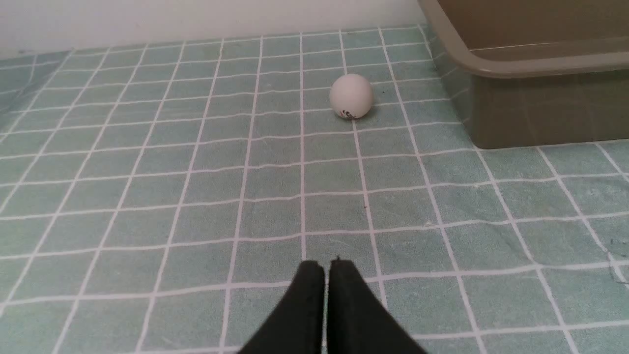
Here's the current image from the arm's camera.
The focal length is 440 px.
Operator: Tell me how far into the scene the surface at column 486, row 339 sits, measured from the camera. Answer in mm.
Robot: Approximately 240mm
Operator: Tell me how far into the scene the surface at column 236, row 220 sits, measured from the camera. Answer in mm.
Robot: Approximately 310mm
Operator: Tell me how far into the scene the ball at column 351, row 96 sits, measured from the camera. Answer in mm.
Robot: Approximately 385mm
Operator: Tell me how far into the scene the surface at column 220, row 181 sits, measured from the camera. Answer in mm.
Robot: Approximately 343mm
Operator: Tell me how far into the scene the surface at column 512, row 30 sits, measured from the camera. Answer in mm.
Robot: Approximately 485mm
